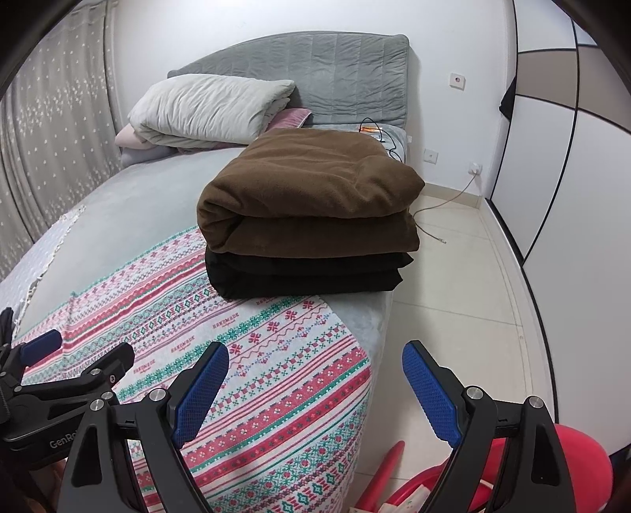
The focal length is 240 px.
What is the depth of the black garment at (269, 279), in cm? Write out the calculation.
Actual span ~ 24.0 cm
Edges: (207, 272), (376, 291)
Apparent span = sqrt((376 - 207)**2 + (291 - 272)**2) = 170 px
Depth = focal length * actual span / apparent span = 240 * 24.0 / 170 = 33.9 cm
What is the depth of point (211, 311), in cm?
32.2
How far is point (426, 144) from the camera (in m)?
1.236
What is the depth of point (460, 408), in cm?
6.4
